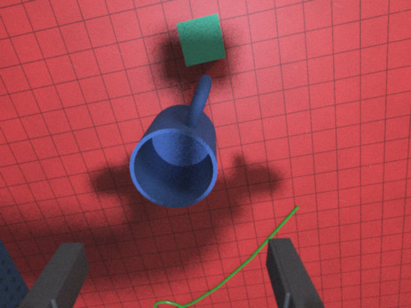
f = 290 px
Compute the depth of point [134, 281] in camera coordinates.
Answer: 36.0 centimetres from the camera.
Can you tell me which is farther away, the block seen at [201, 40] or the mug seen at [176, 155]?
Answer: The mug is the more distant one.
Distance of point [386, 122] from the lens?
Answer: Point [386, 122] sits about 27.8 centimetres away.
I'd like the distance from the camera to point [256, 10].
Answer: I'd say 24.4 centimetres.
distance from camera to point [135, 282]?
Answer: Roughly 36.1 centimetres from the viewpoint.
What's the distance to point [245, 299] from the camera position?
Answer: It's about 36.9 centimetres away.
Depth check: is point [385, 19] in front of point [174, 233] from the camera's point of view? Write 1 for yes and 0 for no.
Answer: 1
